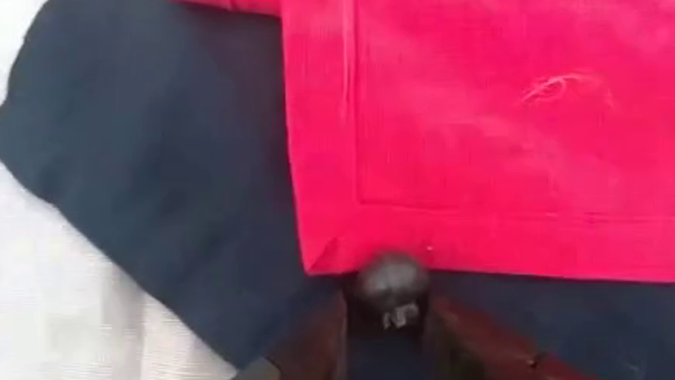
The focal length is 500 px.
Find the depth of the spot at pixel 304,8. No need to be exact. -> 4 inches.
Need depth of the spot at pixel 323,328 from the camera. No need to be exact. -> 3 inches.
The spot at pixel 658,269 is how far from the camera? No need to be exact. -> 4 inches.
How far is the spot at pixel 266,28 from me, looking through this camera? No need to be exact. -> 4 inches.
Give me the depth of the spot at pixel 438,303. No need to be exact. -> 4 inches.
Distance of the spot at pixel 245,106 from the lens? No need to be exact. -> 4 inches.
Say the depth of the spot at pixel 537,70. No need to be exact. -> 4 inches.
